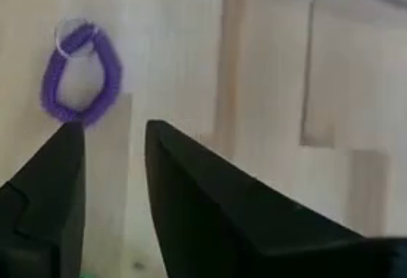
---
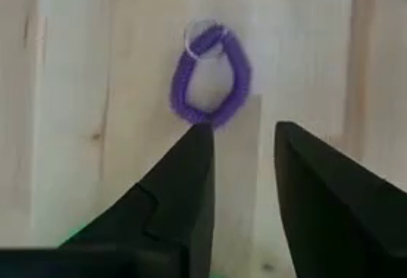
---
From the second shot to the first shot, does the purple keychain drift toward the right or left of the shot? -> Left.
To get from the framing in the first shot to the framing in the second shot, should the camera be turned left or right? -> Left.
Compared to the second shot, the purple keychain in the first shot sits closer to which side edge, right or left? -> Left.
